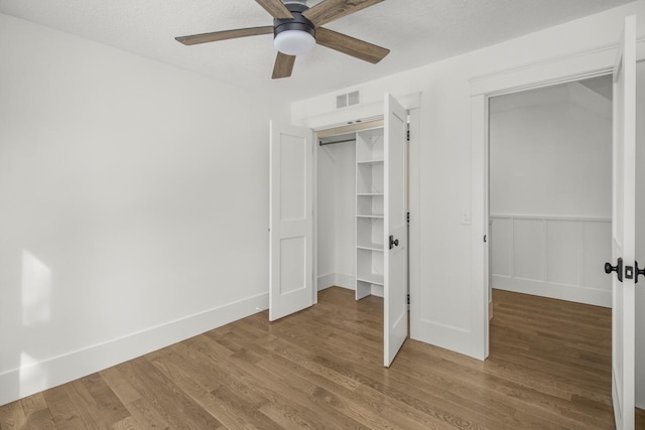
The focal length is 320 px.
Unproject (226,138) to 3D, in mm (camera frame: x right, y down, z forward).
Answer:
(-995, -792, 3340)

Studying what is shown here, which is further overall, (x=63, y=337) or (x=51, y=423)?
(x=63, y=337)

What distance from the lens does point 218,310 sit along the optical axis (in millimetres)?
3279

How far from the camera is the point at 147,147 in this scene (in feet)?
9.07

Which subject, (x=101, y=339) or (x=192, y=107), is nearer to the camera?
(x=101, y=339)

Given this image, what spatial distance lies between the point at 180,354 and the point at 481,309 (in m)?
2.51

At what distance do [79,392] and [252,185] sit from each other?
2.25m

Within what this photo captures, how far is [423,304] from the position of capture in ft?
9.67

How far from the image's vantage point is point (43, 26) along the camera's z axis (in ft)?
7.28

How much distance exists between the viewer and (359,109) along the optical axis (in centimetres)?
337

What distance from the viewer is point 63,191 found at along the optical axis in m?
2.32

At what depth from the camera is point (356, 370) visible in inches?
95.7

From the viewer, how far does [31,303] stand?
220cm

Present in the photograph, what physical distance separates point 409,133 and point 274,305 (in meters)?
2.19

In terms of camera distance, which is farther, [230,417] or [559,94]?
[559,94]

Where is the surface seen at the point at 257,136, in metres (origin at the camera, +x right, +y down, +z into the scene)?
(-0.73, -0.88, 3.63)

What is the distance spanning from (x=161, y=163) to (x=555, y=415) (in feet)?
11.0

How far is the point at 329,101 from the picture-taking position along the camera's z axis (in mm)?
3674

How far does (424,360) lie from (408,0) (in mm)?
2559

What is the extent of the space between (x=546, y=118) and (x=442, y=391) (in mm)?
3705

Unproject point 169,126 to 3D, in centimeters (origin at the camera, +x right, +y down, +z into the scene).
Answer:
(-137, -80, 291)

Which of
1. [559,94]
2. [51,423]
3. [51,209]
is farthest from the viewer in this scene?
[559,94]

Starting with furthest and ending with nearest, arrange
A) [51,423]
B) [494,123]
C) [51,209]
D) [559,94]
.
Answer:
[494,123] → [559,94] → [51,209] → [51,423]
